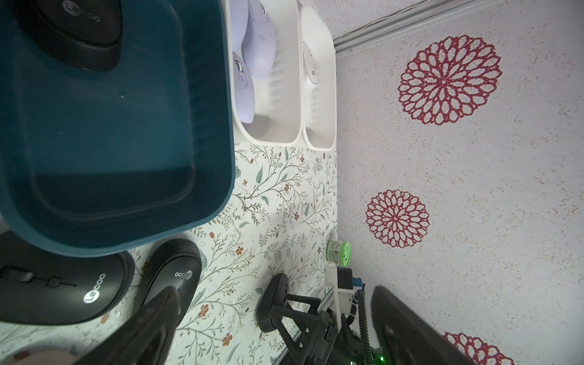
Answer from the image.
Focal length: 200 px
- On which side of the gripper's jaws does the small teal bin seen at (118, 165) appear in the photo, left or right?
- Left.
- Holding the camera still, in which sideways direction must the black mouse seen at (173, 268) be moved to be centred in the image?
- Right.
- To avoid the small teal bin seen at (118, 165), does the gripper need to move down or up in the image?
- Down.
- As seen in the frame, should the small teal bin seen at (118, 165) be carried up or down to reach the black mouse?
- Down.
